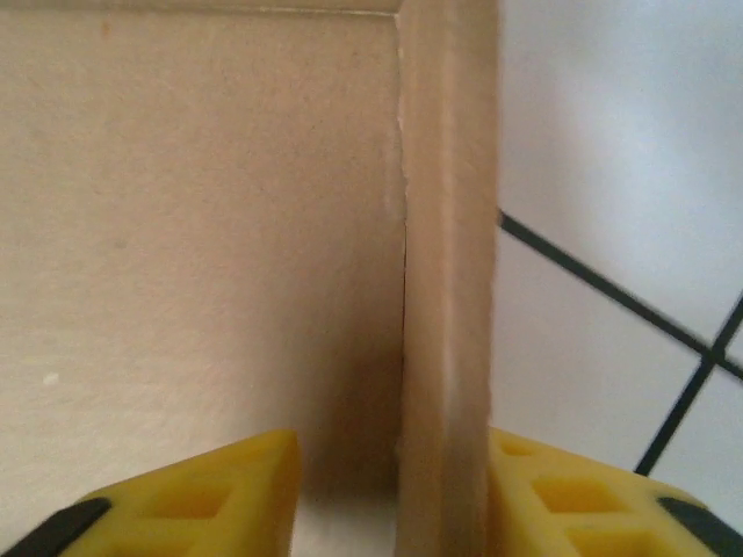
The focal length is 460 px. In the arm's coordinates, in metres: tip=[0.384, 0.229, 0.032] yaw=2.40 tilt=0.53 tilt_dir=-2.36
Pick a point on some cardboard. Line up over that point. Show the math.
Cardboard: at (207, 290)
Spot straight below the gripper: (378, 432)
Gap right in the picture ~ -0.040 m
Gap up in the picture ~ 0.034 m
Picture right, in the arm's axes = (cos(yaw), sin(yaw)) = (cos(2.40), sin(2.40)) = (-0.737, 0.675)
Picture up, in the arm's axes = (-sin(yaw), cos(yaw)) = (-0.675, -0.737)
Move = gap right * picture right + gap up * picture up = -0.040 * (-0.737, 0.675) + 0.034 * (-0.675, -0.737) = (0.007, -0.052) m
Target = tip + move = (0.384, 0.229) + (0.007, -0.052) = (0.391, 0.177) m
Distance to move = sqrt(0.007**2 + (-0.052)**2) = 0.052 m
Already lined up (within 0.02 m)? 0.052 >= 0.02, so no
